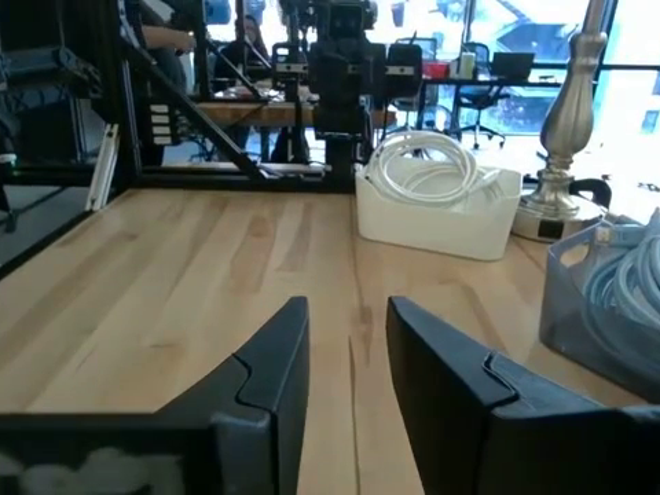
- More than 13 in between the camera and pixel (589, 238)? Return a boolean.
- true
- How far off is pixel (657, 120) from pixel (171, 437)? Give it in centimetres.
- 520.8 cm
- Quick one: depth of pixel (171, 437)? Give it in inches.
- 1.3 in
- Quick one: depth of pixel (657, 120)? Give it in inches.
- 162.6 in
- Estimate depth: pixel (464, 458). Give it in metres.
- 0.073 m
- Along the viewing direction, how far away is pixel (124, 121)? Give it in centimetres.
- 69.6 cm
